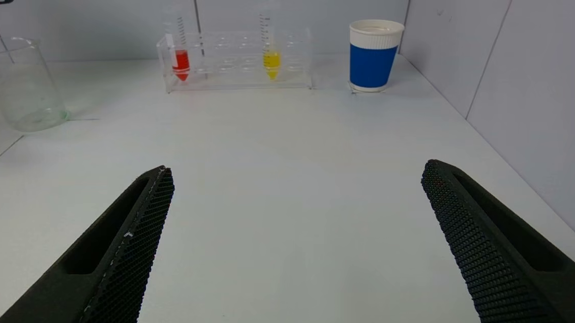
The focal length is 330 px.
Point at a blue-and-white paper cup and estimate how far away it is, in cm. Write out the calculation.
Position in the image: (374, 34)
Edge pixels: (350, 56), (394, 56)
Size in the image = 394 - 350 = 44 px
True size ≈ 6.2 cm
Depth = focal length · true size / size in the image = 330 · 6.2 / 44 = 46.5 cm
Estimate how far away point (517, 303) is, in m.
0.072
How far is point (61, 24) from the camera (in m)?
0.633
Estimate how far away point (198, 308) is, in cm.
23.1
